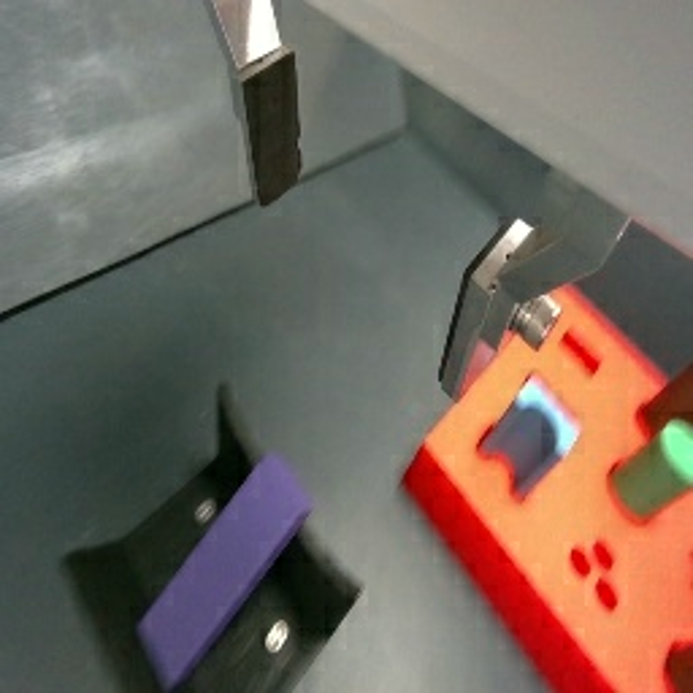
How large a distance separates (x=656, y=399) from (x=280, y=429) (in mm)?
307

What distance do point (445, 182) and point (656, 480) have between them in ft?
1.20

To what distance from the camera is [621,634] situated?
261 millimetres

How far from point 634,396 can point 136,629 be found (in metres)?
0.41

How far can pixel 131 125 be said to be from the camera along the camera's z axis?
36.8 centimetres

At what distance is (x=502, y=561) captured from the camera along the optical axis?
277 mm

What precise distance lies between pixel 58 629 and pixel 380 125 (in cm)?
51.4

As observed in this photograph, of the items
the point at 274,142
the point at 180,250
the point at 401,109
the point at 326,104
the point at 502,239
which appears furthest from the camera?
the point at 401,109

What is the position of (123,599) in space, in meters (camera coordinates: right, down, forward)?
(-0.121, 0.107, 0.235)

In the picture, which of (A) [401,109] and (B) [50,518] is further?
(A) [401,109]

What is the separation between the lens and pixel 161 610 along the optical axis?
0.23 meters

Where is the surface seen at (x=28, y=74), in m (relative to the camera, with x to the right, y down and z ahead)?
(-0.240, -0.158, 0.324)

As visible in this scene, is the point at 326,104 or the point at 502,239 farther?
the point at 326,104

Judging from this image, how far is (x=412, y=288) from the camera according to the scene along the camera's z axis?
1.460 ft

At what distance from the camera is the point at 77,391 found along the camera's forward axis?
0.31 metres

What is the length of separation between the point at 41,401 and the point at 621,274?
56.2cm

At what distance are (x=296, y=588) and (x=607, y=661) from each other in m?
0.19

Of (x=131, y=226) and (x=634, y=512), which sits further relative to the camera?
(x=131, y=226)

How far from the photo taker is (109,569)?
0.24 meters

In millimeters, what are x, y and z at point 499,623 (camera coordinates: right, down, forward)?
(114, 148, 298)

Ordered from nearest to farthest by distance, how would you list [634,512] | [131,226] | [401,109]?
[634,512], [131,226], [401,109]

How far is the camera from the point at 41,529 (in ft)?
0.86

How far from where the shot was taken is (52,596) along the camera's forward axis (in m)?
0.25
